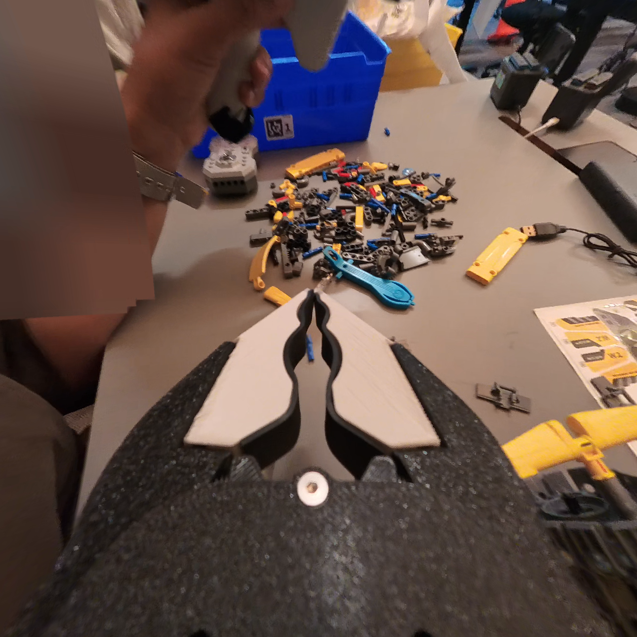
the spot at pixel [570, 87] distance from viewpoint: 391 mm.
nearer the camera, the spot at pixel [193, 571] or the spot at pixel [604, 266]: The spot at pixel [193, 571].
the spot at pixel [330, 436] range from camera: 80 mm.
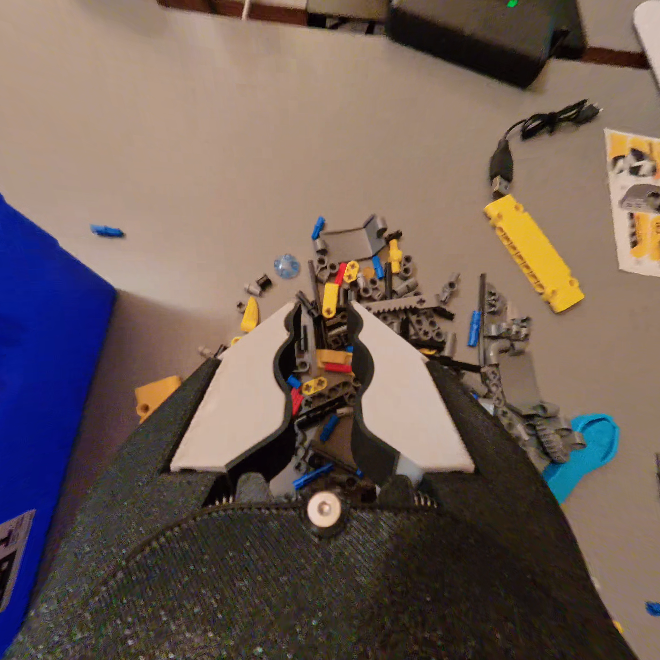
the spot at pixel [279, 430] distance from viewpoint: 71 mm.
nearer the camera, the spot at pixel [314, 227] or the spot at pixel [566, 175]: The spot at pixel [314, 227].
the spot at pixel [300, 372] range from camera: 165 mm.
